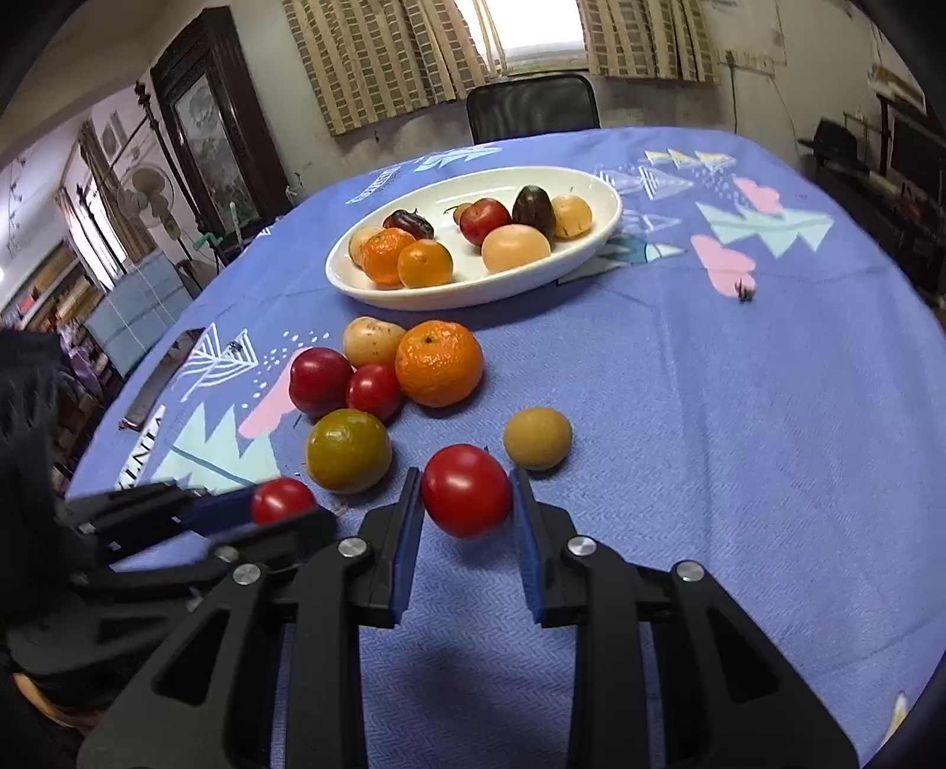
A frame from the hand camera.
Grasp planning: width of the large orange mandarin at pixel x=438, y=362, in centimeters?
4.4
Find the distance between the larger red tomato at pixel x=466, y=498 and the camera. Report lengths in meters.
0.104
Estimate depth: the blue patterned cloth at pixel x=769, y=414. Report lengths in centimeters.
12.9
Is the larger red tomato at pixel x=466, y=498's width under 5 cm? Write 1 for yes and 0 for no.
1
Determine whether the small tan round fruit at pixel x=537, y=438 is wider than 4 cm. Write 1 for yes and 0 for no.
0
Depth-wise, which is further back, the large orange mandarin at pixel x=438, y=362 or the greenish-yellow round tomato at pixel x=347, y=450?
large orange mandarin
